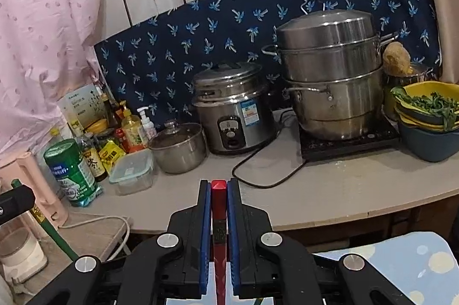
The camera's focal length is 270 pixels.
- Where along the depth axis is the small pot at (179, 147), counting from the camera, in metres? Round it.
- Approximately 0.81 m
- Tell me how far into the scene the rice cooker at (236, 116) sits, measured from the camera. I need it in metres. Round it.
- Approximately 0.78 m
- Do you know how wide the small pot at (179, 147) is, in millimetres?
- Approximately 180 mm
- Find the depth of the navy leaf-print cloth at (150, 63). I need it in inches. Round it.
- Approximately 43 in
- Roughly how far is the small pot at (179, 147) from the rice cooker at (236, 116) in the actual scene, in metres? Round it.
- Approximately 0.20 m
